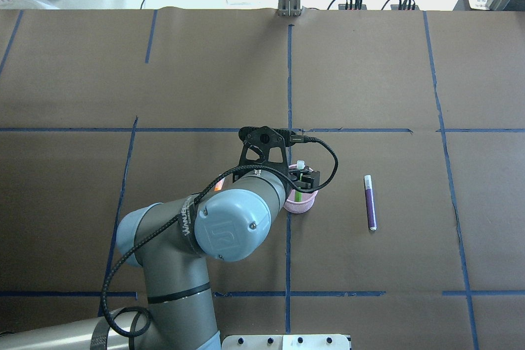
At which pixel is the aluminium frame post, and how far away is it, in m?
(289, 5), 0.992 m
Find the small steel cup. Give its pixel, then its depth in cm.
(496, 2), 107.5 cm
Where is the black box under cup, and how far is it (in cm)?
(519, 2), 110.5 cm
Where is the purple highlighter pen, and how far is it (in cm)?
(368, 179), 85.2 cm
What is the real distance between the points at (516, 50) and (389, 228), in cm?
65.5
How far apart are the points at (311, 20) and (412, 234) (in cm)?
67.1
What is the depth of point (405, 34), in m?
1.014
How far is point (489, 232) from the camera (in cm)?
80.8
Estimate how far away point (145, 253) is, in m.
0.416
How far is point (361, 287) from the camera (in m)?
0.763
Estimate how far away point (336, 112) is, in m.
0.918
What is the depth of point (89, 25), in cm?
101.9
